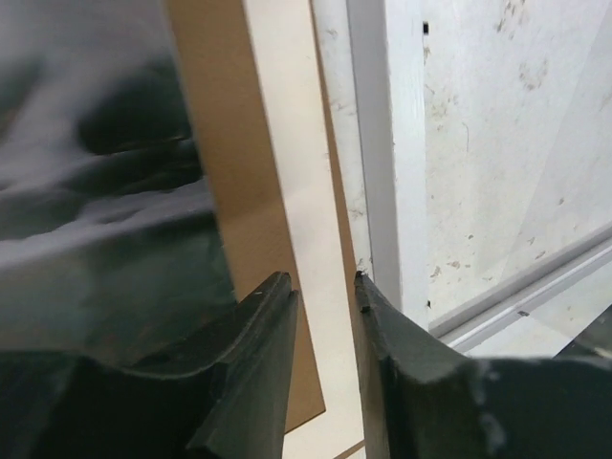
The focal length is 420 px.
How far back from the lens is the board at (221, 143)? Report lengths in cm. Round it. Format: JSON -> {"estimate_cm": 17}
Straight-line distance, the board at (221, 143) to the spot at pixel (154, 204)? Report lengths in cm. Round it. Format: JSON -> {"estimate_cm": 3}
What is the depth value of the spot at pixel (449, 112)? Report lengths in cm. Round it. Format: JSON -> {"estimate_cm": 21}
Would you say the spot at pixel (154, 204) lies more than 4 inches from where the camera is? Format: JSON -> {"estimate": true}
